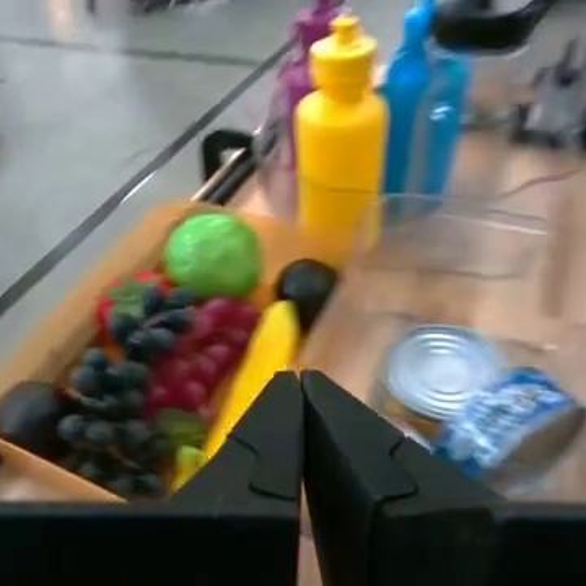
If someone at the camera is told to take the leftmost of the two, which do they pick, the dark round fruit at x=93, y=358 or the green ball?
The dark round fruit

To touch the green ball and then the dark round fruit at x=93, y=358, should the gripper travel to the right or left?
Left

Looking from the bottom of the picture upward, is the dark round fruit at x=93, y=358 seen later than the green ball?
No

